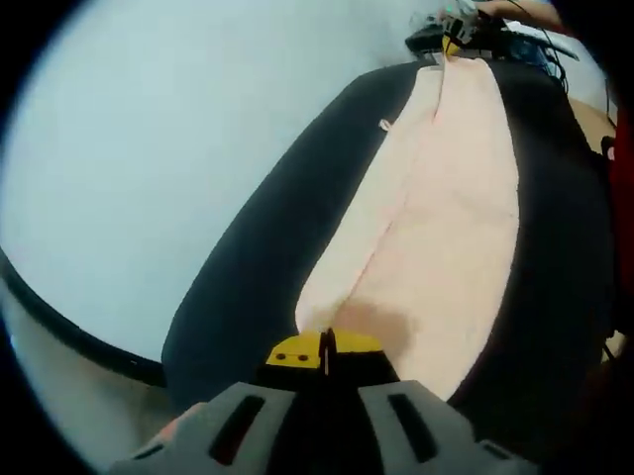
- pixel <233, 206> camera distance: 48.6 cm
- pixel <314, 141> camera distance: 46.6 cm
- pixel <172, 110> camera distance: 30.6 cm
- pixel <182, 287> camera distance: 43.5 cm
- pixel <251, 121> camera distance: 44.6 cm
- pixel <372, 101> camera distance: 42.6 cm
